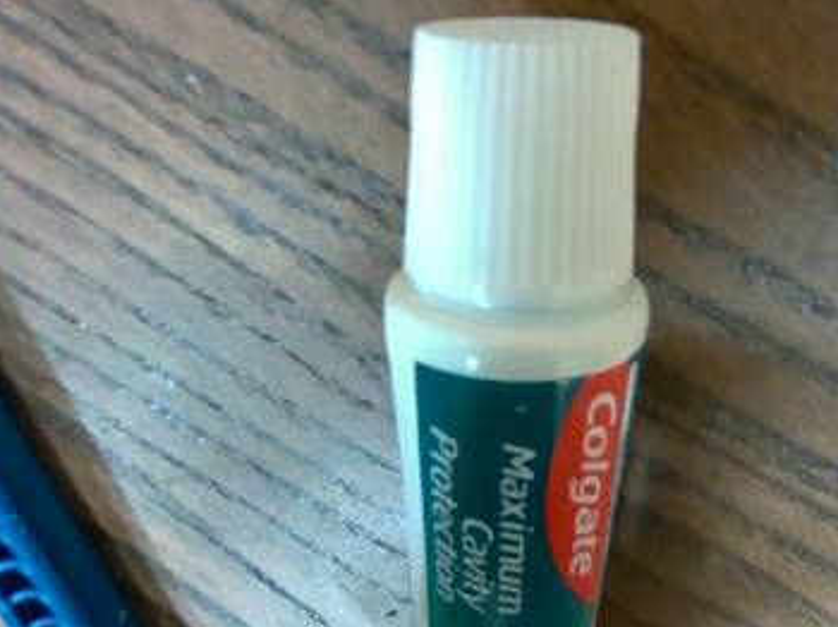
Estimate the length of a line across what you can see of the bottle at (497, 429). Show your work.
True size: about 1.9 cm
Endpoints: (398, 429), (626, 429)
Size in pixels = 626 - 398 = 228 px
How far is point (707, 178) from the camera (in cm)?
7.2
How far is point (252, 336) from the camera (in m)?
0.083
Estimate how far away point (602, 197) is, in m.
0.058
